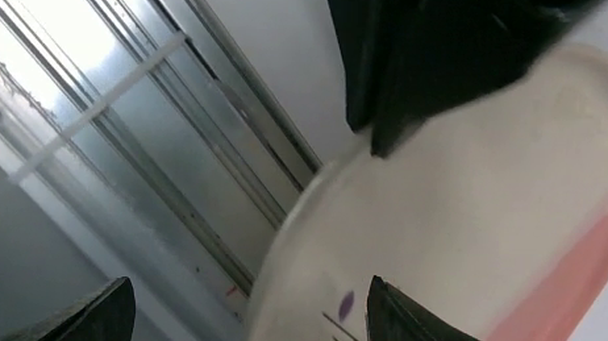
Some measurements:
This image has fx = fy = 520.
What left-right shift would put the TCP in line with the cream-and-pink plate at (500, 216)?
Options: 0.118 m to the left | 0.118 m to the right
0.118 m to the right
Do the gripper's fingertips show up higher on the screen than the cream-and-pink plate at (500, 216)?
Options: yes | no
no
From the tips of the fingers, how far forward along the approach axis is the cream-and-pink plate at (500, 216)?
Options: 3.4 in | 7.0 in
3.4 in
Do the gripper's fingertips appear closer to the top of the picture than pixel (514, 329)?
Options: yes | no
yes
